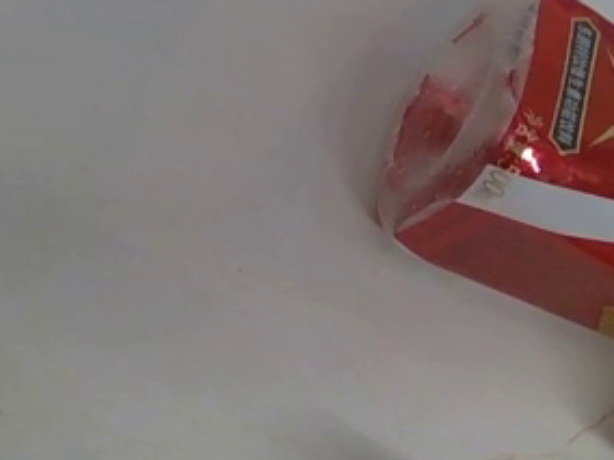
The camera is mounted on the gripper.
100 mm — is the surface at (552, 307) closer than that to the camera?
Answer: No
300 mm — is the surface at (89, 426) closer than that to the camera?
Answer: Yes
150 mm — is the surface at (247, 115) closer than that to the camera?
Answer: No
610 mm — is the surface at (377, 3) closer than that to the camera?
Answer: Yes
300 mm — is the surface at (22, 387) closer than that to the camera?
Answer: Yes
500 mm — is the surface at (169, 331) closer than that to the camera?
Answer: Yes
